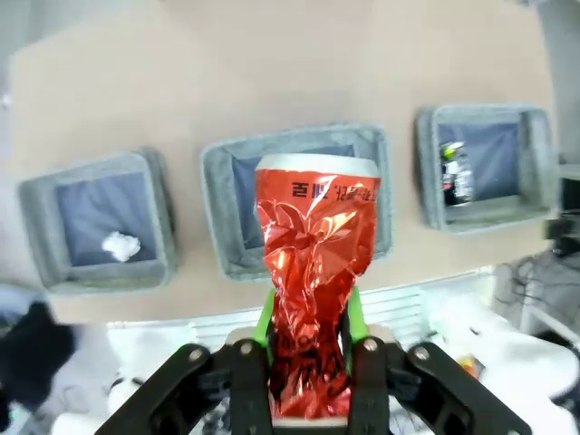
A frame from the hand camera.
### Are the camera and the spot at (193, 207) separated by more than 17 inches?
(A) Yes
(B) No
(A)

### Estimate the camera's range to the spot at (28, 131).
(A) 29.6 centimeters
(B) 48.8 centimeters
(B)

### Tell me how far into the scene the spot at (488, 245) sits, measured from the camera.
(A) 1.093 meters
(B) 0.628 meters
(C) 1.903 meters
(B)

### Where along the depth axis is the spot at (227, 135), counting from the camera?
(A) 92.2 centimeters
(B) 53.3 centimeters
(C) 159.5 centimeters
(B)

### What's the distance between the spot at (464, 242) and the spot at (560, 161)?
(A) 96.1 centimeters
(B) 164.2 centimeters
(B)

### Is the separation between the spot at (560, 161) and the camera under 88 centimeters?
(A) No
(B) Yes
(A)

